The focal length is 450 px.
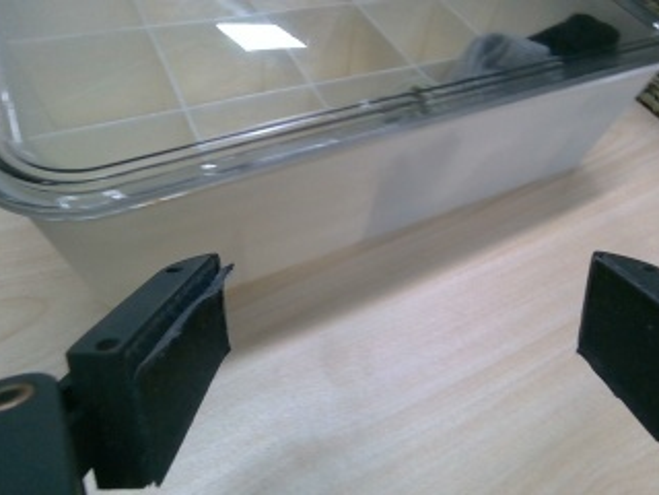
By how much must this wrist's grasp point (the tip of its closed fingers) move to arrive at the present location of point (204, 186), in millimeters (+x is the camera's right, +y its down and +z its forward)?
(-53, -24, 17)

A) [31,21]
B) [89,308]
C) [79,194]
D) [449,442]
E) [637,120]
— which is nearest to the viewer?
[79,194]

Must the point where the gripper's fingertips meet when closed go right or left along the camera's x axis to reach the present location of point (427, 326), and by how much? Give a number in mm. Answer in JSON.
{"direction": "right", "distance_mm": 25}

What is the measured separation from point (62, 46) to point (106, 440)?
20.5 centimetres

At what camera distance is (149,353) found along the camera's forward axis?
0.069m

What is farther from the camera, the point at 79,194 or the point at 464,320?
the point at 464,320

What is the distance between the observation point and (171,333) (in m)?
0.075

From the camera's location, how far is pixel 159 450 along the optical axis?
70 millimetres

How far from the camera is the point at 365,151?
0.154 meters

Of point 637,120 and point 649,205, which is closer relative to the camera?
point 649,205

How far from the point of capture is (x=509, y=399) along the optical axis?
0.579 ft

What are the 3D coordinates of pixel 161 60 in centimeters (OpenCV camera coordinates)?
(-7.8, -8.7, 21.3)

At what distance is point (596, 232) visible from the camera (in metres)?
0.236

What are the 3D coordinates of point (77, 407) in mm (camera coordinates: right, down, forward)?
(-36, 23, 66)

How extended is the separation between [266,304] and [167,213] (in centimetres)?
6.9

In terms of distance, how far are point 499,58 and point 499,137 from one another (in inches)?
1.79

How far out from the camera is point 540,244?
0.226 meters

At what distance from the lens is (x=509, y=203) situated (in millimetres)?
239

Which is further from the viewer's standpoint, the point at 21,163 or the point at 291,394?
the point at 291,394

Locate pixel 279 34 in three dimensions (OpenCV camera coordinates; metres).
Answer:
(-0.028, -0.118, 0.248)

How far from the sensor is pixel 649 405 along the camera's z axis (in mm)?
74

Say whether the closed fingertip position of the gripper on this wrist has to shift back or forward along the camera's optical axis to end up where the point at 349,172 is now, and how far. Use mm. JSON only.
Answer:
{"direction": "forward", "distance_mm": 48}

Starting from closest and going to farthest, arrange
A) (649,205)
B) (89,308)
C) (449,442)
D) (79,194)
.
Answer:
(79,194)
(449,442)
(89,308)
(649,205)

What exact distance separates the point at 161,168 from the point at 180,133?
0.069 m

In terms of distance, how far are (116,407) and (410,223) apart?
0.173 m

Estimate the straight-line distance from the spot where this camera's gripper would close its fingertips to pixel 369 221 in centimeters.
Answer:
8.9
